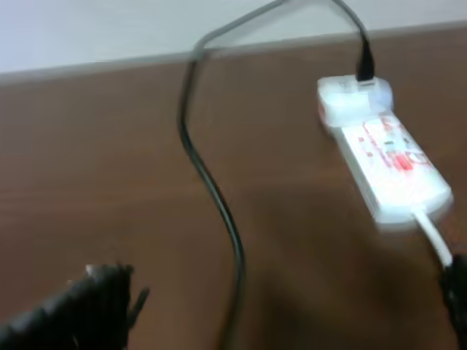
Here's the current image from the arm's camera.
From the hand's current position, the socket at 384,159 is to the right.
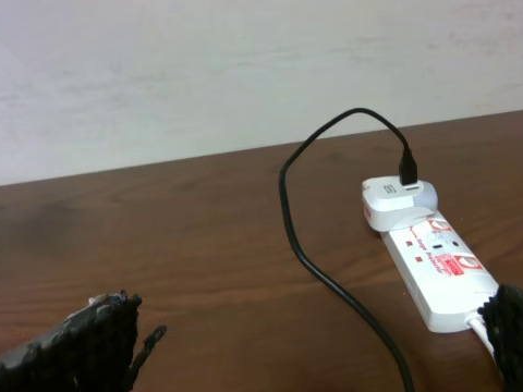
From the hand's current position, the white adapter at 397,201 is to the right.
